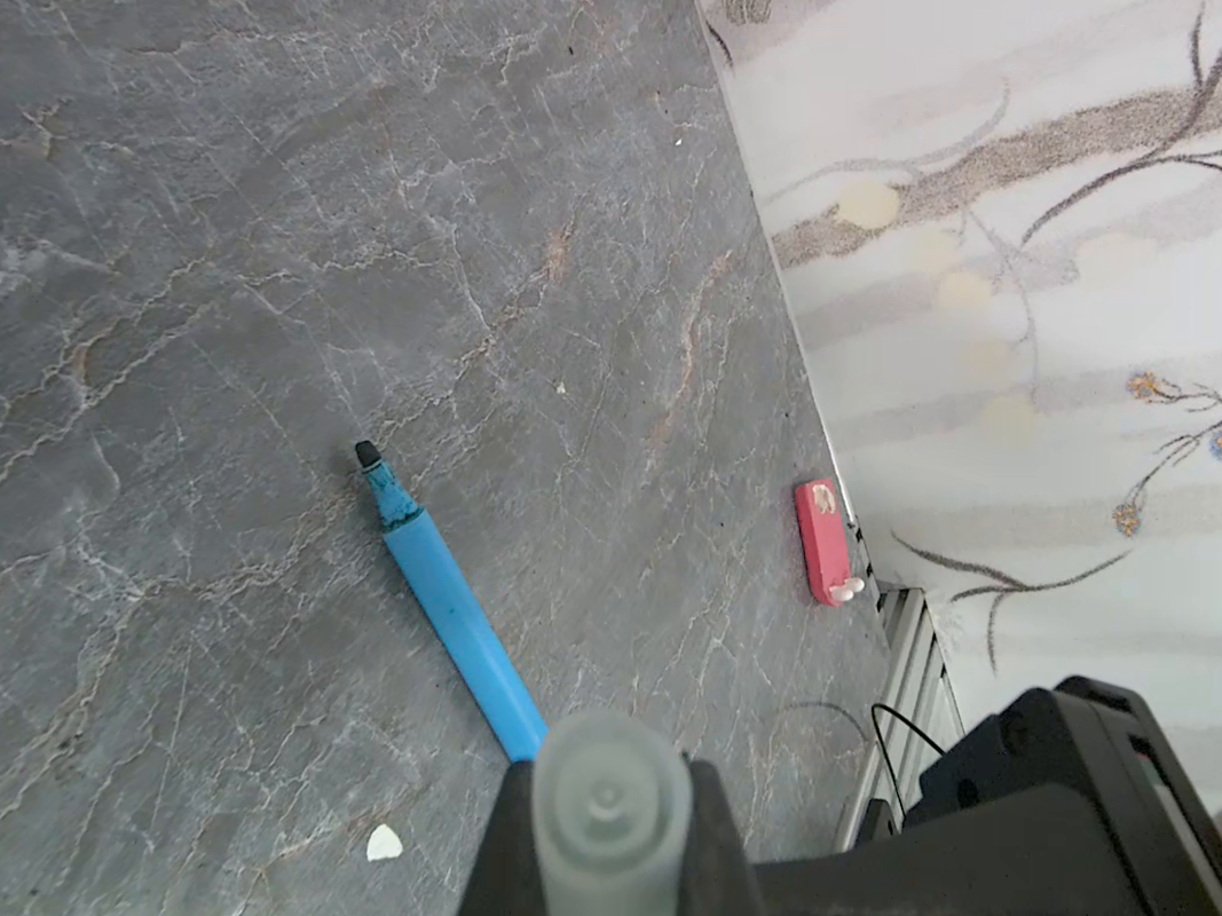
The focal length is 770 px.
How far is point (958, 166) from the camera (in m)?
0.563
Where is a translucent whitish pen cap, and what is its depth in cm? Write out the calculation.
Location: (608, 794)
Edges: (542, 879), (678, 879)
Span in the image = 678 − 542 = 136 px
True span ≈ 1.3 cm
Depth = focal length × true span ÷ span in the image = 770 × 1.3 ÷ 136 = 7.4 cm
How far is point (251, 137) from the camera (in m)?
0.226
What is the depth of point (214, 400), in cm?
20.2
